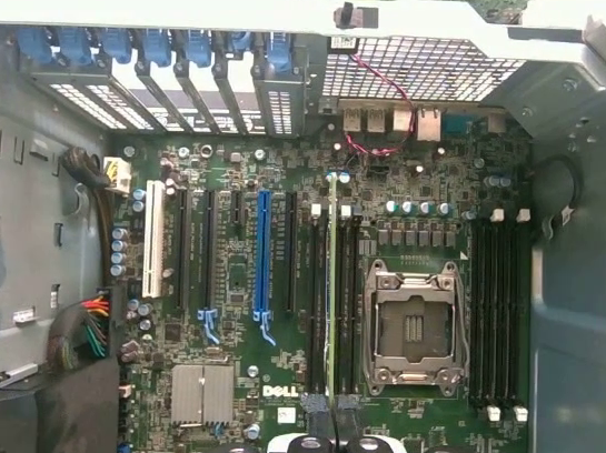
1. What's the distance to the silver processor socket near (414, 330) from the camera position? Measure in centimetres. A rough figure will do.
The depth is 33 cm.
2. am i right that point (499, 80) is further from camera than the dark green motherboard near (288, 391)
no
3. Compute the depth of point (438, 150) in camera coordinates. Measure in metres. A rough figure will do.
Maybe 0.33 m.
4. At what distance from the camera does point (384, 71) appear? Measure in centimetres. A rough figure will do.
Somewhere near 26 cm.
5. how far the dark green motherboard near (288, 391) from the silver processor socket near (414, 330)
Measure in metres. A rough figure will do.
Just about 0.11 m.
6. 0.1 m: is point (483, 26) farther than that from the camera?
yes
